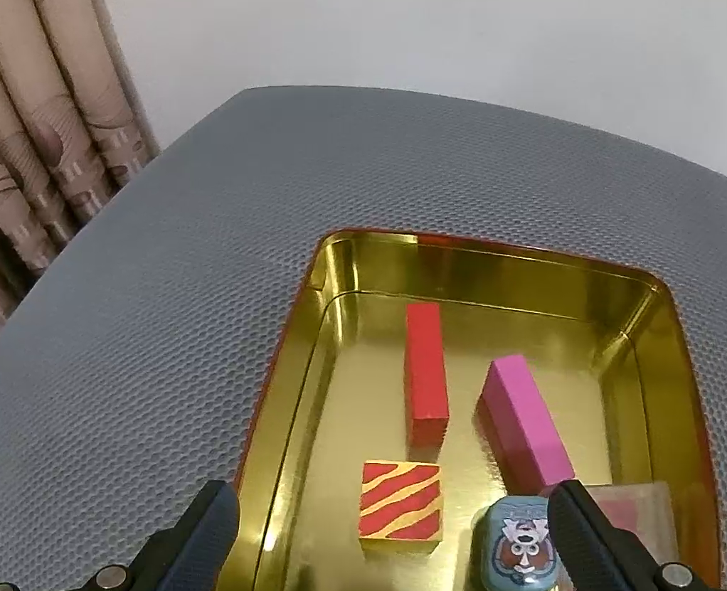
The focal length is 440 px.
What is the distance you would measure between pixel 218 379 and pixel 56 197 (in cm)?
48.3

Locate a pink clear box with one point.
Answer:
(639, 509)

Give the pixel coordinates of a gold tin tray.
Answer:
(283,424)

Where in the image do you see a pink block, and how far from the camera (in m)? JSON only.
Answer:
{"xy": [525, 427], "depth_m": 0.143}

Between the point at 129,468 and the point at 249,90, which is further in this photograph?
the point at 249,90

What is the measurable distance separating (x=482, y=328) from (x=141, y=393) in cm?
16.7

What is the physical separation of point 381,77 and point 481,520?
39.9cm

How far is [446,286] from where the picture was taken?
8.00 inches

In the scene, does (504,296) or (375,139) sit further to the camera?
(375,139)

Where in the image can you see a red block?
[427, 377]

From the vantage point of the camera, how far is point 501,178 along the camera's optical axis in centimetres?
26.9

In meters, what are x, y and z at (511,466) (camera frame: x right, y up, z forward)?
(0.056, -0.065, 0.152)

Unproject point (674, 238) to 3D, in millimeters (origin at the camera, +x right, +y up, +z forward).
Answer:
(191, 43, 223)

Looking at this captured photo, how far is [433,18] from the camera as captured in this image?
340 mm

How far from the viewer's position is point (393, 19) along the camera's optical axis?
0.354 metres

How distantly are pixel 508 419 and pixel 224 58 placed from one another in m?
0.478

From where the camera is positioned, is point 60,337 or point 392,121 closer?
point 60,337

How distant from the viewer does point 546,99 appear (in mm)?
356

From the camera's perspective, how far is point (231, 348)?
0.666ft

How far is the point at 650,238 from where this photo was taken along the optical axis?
0.224 meters

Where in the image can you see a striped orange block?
(402, 506)

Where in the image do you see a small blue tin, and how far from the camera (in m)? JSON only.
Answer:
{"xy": [519, 548], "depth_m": 0.120}

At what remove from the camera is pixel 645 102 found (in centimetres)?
31.4
